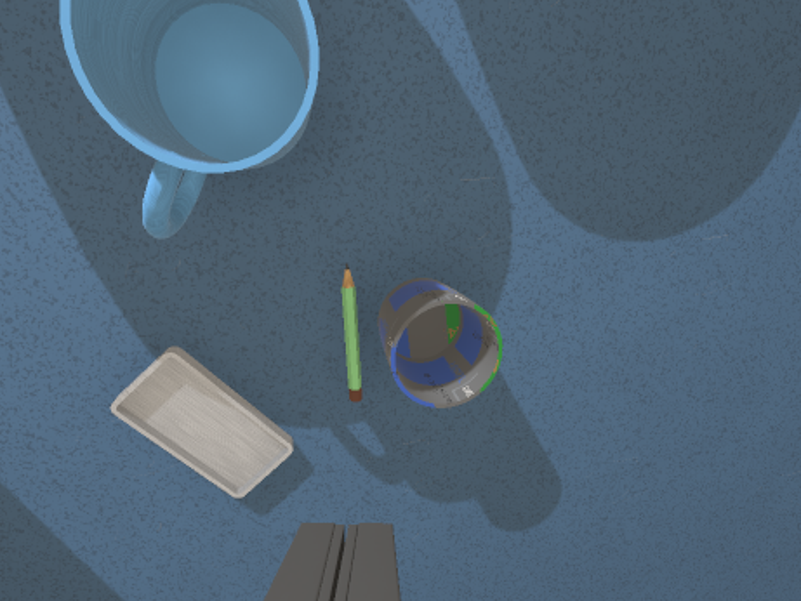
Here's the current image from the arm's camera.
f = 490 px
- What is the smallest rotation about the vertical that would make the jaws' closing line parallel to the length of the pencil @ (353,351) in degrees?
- 88°.
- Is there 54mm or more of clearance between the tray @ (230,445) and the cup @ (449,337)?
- Yep.
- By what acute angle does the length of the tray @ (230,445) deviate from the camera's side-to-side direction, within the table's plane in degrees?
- 49°.
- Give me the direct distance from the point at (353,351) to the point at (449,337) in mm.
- 66mm.
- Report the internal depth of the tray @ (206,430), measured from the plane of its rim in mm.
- 8mm.
